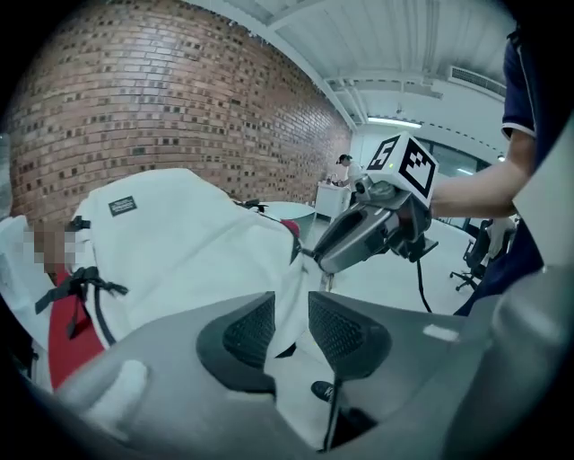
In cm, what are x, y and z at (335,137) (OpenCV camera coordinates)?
(103.0, -190.0, 254.6)

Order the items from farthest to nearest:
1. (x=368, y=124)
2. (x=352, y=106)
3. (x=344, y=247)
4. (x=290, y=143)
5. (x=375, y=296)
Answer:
(x=368, y=124), (x=352, y=106), (x=290, y=143), (x=375, y=296), (x=344, y=247)

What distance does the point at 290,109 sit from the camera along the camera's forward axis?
4.514ft

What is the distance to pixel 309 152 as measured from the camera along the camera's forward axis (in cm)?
198.9

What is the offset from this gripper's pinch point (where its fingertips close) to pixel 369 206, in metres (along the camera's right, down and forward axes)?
(0.101, -0.080, 0.054)

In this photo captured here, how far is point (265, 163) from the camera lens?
142.2cm

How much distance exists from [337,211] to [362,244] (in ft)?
8.441

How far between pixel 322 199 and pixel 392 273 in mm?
1744

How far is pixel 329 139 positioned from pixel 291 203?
1.673 m

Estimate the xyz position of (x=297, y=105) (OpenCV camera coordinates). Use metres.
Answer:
(0.119, -1.575, 1.431)

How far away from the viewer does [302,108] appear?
1.518 metres

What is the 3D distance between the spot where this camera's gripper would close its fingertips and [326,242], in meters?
0.102

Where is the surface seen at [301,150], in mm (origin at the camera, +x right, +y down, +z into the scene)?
(198, -1099, 1826)

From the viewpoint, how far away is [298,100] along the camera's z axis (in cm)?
140.7

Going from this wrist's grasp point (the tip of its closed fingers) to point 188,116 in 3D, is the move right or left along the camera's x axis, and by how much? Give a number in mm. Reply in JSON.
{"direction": "left", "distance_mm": 728}

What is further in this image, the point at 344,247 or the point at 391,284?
the point at 391,284

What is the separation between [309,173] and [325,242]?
87.37 inches

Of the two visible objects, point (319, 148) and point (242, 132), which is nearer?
point (242, 132)

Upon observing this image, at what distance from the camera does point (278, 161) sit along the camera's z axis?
5.128ft

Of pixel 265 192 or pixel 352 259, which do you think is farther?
pixel 265 192

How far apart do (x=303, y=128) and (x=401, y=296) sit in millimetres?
2372

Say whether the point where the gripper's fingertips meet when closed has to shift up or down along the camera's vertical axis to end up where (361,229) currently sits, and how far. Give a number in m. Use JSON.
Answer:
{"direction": "up", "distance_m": 0.049}

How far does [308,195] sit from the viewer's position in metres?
2.386

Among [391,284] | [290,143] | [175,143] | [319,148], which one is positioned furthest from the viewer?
[319,148]

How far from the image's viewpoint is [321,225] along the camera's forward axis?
2330 mm

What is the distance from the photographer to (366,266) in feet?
4.790

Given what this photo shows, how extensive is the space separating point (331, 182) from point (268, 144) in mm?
1795
